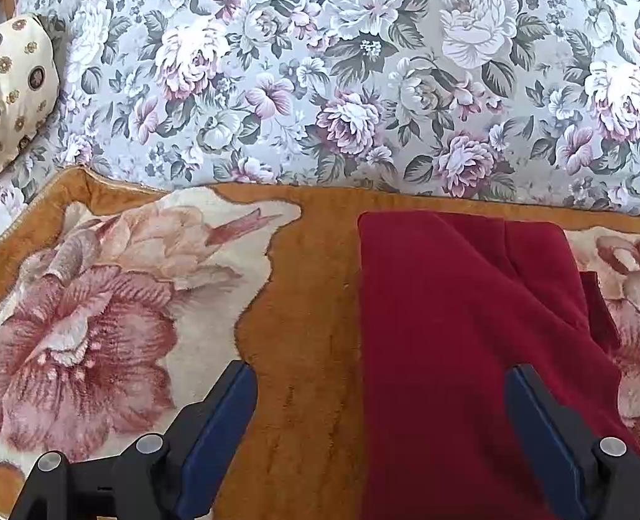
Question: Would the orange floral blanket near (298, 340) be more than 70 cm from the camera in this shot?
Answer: no

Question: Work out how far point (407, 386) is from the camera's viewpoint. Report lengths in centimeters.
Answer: 19.8 cm

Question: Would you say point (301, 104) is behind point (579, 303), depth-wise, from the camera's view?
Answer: yes

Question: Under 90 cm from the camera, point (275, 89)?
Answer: yes

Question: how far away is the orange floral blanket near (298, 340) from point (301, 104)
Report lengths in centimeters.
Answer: 30.1 cm

